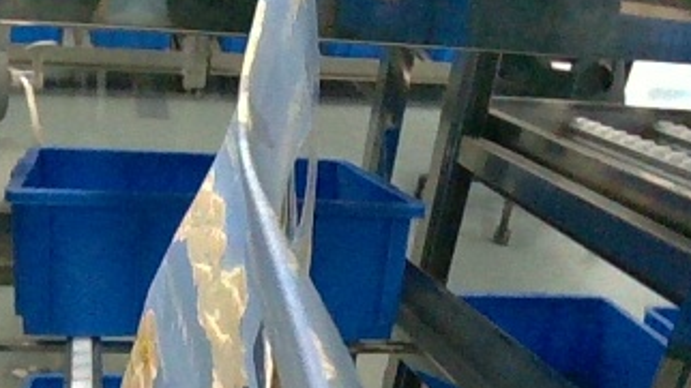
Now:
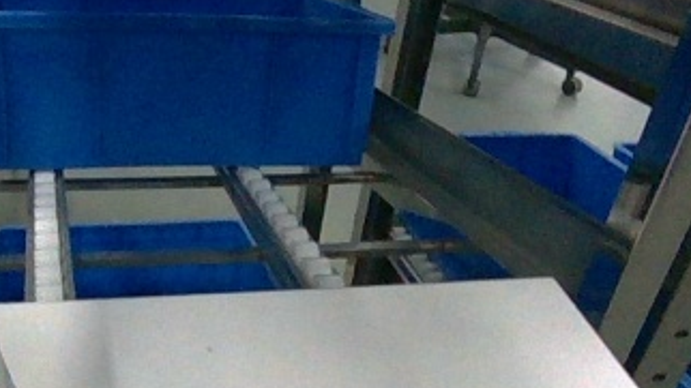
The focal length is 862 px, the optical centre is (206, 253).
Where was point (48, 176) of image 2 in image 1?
[85, 344]
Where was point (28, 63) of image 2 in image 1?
[73, 237]
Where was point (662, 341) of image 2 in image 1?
out of view
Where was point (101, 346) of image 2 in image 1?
out of view
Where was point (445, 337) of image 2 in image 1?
out of view
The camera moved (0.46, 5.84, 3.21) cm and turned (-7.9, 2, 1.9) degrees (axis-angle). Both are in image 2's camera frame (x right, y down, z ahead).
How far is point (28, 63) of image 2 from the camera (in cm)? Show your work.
Same point in image 1: (73, 237)
Lens distortion: small
Corrected for the turn = (73, 237) rotated by (7.9, -2, -1.9) degrees = (38, 122)
Shift in y = 122 - 63 = 59 px
Pixels from centre = 122 - 253 = -131 px
Depth = (focal length × move down - pixels from centre × move ahead) / shift = (862 × 5.84 - (-131) × 3.21) / 59 = (5034.08 - (-420.51)) / 59 = 5454.59 / 59 = 92.5 cm
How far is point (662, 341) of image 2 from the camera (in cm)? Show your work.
Same point in image 1: out of view, so can't triangulate
Depth by eye ≈ 71.9 cm
